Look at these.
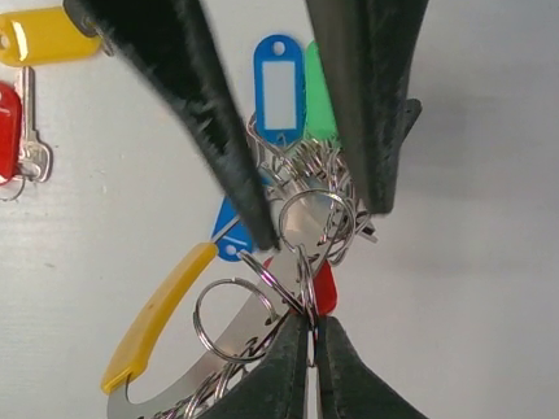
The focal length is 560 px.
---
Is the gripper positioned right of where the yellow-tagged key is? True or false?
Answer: True.
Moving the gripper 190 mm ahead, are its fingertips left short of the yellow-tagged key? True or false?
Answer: False.
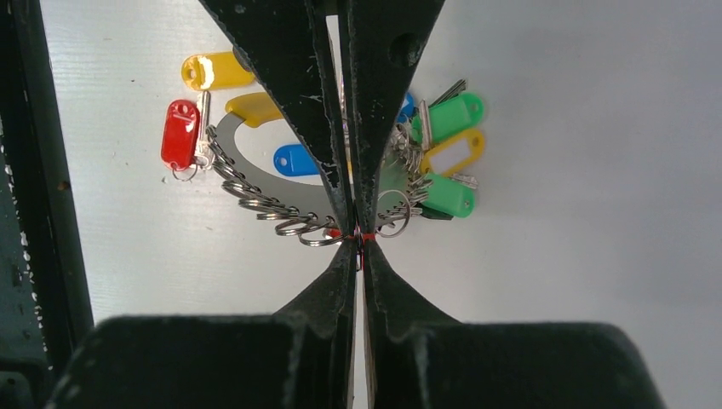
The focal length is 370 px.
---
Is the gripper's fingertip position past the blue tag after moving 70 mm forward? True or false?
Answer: False.
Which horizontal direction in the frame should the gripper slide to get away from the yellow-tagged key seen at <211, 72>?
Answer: Right.
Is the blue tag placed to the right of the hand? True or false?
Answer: False.
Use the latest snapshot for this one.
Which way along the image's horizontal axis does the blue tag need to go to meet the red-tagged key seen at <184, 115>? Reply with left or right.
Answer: Left.
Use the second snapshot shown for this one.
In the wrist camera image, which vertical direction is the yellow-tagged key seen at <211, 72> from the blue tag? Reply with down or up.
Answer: Up.
